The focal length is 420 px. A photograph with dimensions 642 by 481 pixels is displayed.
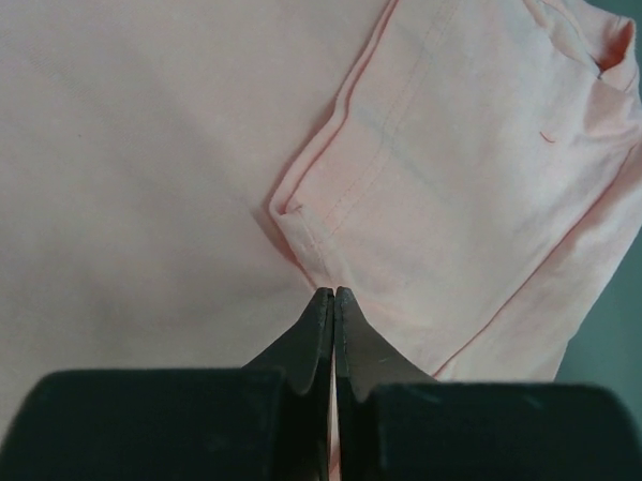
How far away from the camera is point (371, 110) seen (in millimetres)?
170

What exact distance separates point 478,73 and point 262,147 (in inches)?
4.62

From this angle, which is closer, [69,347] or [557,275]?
[69,347]

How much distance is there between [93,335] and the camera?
127mm

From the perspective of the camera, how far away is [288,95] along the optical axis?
0.154 m

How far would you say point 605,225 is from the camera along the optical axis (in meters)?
0.233

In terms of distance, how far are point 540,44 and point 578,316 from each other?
15.0 cm

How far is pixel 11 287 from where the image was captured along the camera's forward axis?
11.7cm

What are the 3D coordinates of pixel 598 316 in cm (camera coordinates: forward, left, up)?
(26.2, -17.9, -4.9)

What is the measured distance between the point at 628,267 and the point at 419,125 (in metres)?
0.205

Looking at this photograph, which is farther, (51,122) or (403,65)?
(403,65)

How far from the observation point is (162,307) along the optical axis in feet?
0.447

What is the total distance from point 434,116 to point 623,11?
18.4cm

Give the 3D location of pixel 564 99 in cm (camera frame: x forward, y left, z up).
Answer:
(23.0, -13.7, 8.0)

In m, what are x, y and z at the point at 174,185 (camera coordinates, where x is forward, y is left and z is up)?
(0.137, 0.048, 0.018)

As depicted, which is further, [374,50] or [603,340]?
[603,340]

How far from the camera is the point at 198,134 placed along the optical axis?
0.140 meters

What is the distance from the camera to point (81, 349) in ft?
0.412

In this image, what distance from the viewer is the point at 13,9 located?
4.55 inches

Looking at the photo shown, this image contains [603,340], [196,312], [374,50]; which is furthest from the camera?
[603,340]

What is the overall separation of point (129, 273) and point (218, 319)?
33mm

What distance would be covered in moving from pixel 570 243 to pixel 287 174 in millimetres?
171

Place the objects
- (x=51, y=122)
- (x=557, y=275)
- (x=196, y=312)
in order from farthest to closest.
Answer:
1. (x=557, y=275)
2. (x=196, y=312)
3. (x=51, y=122)
